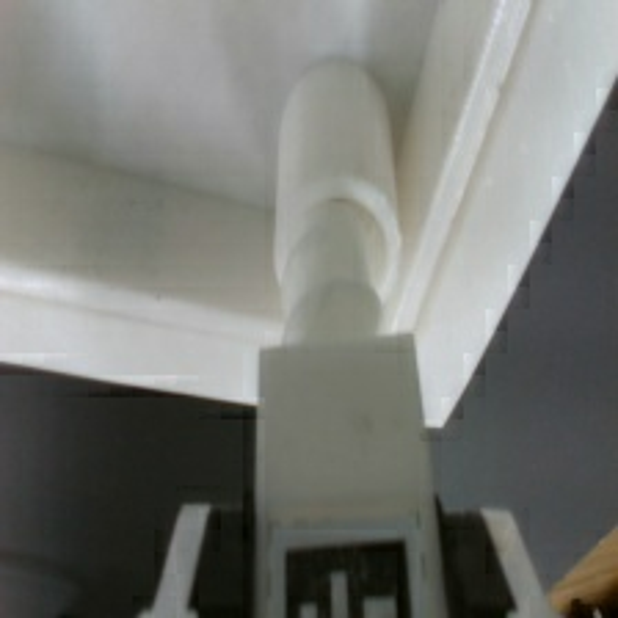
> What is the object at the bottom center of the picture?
It looks like part of the gripper, with a pale block-shaped body.
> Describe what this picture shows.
A close-up view shows a gripper at a white cylindrical part in the corner of a white object with raised edges, against a dark grey background.
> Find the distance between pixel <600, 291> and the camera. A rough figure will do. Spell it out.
Seventeen centimetres
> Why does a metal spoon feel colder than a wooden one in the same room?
Metal conducts heat away from your hand faster than wood does.
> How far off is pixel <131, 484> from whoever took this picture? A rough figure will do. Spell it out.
Twenty-four centimetres
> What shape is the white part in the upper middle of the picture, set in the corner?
It is a cylinder.
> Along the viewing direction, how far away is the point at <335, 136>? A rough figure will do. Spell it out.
Eleven centimetres
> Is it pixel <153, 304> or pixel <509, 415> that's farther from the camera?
Pixel <509, 415>
